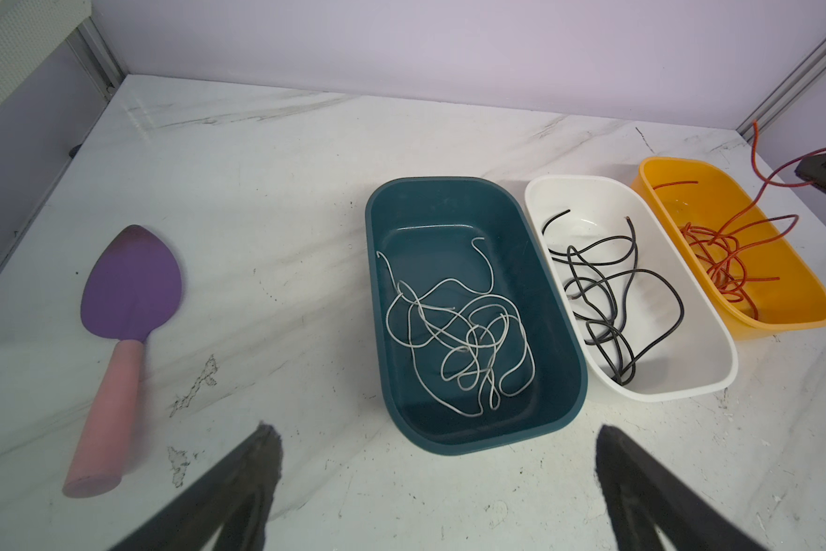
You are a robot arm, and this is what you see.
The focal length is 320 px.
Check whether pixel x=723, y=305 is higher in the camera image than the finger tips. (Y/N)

Y.

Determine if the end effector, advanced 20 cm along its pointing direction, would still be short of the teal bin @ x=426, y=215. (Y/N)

Y.

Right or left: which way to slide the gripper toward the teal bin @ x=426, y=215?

Left.

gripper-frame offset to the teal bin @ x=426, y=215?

1.3 cm left, 2.9 cm down and 29.2 cm forward.

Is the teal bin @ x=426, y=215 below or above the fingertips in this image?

Above.

